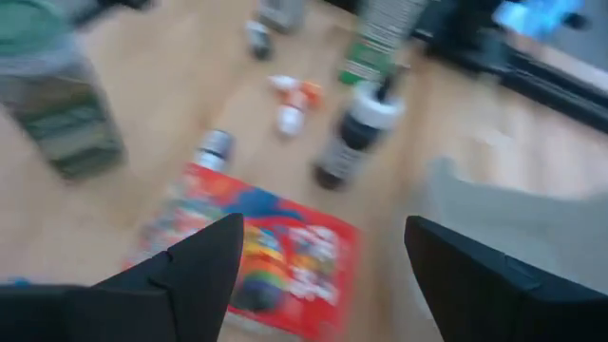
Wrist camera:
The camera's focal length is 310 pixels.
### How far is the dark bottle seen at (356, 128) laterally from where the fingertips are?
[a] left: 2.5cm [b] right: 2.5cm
b

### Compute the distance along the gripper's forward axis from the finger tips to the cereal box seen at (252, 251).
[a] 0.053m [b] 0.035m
a

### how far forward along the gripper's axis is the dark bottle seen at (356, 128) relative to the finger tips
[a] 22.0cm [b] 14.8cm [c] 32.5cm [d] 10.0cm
d

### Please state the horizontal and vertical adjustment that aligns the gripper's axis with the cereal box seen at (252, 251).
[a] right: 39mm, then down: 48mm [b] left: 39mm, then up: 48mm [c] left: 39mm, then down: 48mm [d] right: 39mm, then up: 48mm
c

